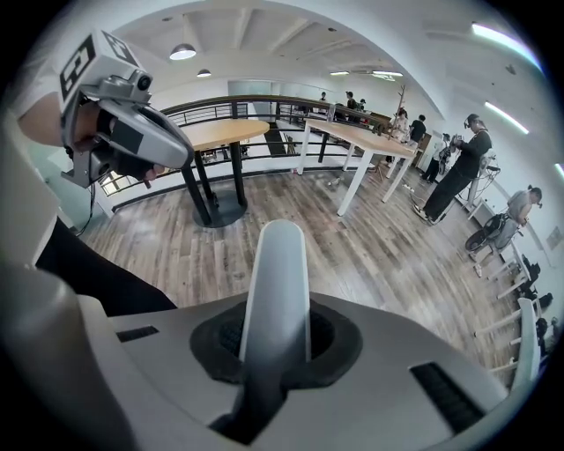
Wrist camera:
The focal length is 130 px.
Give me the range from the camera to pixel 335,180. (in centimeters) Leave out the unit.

170.4

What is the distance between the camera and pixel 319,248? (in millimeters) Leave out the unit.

1049

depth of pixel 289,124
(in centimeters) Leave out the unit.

495.0

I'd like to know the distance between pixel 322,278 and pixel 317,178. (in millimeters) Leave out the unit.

1441

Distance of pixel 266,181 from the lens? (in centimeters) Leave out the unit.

169.2

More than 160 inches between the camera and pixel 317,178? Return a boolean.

false

